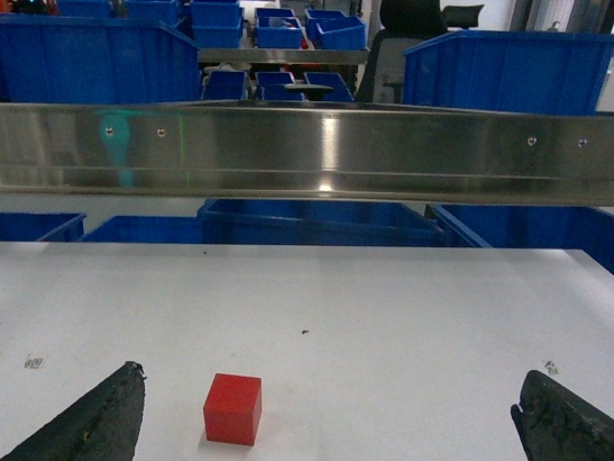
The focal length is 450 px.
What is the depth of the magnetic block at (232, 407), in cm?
32.0
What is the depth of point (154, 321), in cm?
45.2
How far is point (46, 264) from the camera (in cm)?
54.3
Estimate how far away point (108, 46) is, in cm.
89.3
